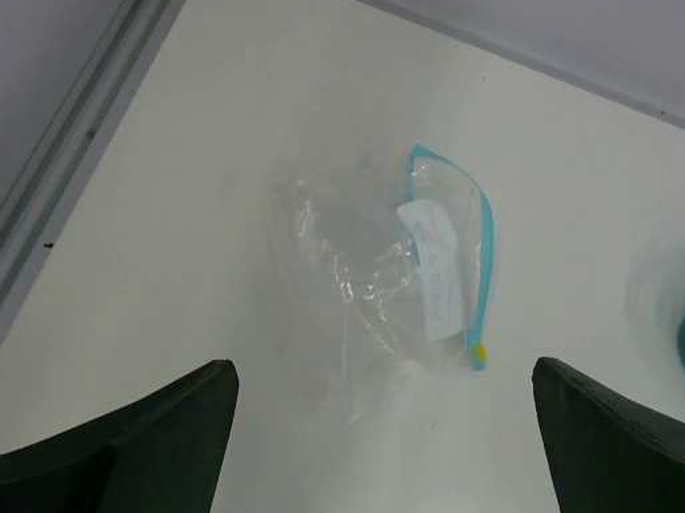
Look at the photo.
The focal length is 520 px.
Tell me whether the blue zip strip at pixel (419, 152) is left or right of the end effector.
Right
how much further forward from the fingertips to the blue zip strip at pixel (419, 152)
36.5 centimeters
